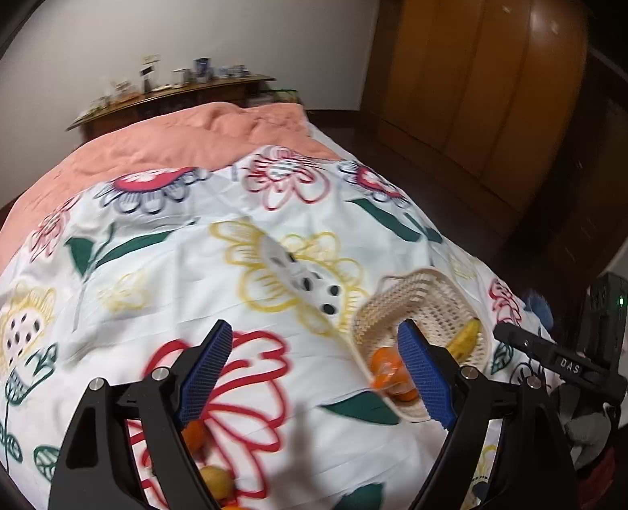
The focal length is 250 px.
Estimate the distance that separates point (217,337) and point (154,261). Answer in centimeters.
~20.4 centimeters

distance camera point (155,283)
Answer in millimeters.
~222 millimeters

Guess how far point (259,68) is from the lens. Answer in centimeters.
~211.2 centimeters

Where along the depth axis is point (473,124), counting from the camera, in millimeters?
~1281 millimeters

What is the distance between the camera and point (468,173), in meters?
~1.471 meters

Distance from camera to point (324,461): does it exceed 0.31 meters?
No

